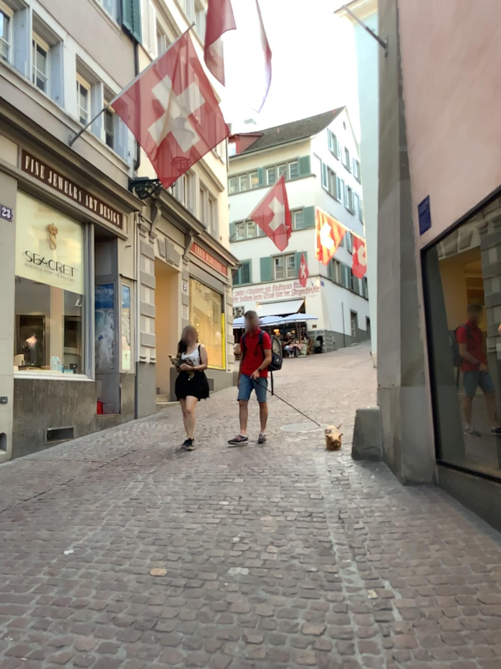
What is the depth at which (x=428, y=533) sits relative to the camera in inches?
137

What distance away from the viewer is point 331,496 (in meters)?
4.31

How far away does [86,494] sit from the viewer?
451cm

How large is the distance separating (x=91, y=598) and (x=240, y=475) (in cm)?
239

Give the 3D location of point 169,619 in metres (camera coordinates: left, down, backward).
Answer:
(0.36, 1.33, -2.51)

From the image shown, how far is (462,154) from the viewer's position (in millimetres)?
3846

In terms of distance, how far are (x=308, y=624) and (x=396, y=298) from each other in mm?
3094

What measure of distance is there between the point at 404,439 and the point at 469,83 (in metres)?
2.82

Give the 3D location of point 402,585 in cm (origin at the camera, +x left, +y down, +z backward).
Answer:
(-77, 131, -281)

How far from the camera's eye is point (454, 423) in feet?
15.2

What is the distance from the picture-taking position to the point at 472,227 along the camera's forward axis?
407cm

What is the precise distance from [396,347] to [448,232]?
1120 millimetres

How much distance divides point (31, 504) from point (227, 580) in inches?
83.3

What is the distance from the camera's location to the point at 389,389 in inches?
194

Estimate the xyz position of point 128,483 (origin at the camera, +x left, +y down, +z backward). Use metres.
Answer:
(1.05, 1.35, -4.78)

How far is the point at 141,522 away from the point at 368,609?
69.8 inches

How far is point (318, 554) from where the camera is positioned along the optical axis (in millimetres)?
3225

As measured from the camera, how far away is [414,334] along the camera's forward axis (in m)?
4.79

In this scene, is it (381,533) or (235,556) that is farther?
(381,533)
